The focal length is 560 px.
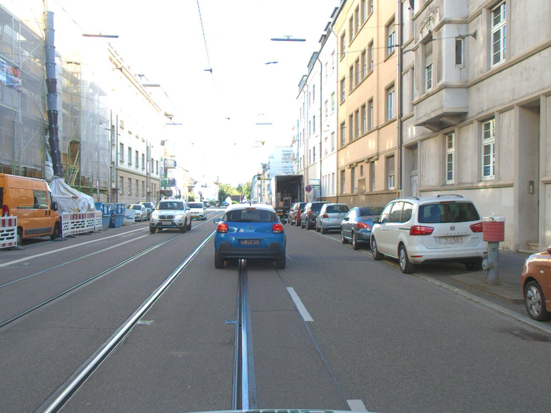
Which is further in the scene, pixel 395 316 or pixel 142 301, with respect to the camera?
pixel 142 301

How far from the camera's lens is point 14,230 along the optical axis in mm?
18256

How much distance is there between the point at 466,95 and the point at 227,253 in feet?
36.8

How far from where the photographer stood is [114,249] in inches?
719

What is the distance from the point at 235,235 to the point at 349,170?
28959 millimetres

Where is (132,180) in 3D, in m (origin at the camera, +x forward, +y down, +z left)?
(61.63, -2.80, 15.92)

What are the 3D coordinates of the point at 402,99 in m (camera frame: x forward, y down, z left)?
(26.96, -4.92, -6.10)

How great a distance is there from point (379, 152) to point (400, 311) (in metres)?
24.0

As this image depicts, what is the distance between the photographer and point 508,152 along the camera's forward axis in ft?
54.1

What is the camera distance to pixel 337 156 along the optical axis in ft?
148

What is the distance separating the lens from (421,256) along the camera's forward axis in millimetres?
12529

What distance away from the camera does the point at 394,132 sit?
2856cm

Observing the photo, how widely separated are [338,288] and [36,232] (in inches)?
555

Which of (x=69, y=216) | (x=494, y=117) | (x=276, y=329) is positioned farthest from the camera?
(x=69, y=216)

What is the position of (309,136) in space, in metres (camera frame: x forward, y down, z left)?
(64.47, -7.77, -3.96)

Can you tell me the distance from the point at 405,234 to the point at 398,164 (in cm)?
1476

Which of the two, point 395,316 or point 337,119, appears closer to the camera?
point 395,316

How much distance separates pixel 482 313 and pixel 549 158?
7.45 m

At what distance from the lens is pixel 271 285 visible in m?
10.5

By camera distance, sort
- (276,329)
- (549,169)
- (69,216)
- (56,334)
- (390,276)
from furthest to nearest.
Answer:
(69,216) > (549,169) > (390,276) > (276,329) > (56,334)

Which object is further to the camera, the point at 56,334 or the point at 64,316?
the point at 64,316

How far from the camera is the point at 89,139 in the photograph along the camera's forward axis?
37.0m

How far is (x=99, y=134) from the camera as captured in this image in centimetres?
4011
